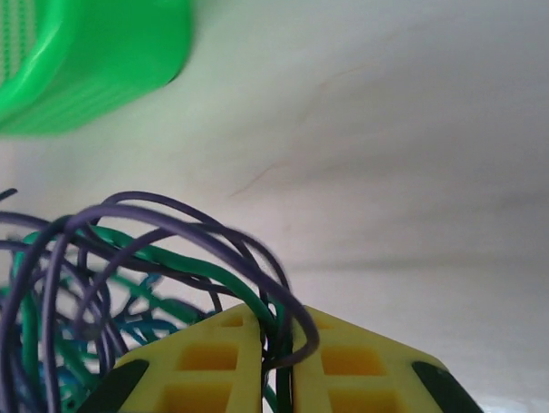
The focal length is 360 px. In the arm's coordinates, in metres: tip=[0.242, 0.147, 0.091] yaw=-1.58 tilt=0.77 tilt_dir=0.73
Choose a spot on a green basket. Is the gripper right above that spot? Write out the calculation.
Green basket: pixel (79, 45)
Going straight down, the gripper lands at: (378, 281)
Offset right in the picture ~ -0.115 m
Offset up in the picture ~ 0.110 m
Picture right, in the arm's axes = (cos(yaw), sin(yaw)) = (cos(-1.58), sin(-1.58)) = (-0.009, -1.000)
Picture up, in the arm's axes = (-sin(yaw), cos(yaw)) = (1.000, -0.009)
Move = offset right * picture right + offset up * picture up = -0.115 * (-0.009, -1.000) + 0.110 * (1.000, -0.009) = (0.111, 0.114) m
Target = tip + move = (0.242, 0.147) + (0.111, 0.114) = (0.353, 0.261) m
Distance to move = sqrt(0.111**2 + 0.114**2) = 0.159 m
Lined up (within 0.02 m)? 0.159 >= 0.02, so no
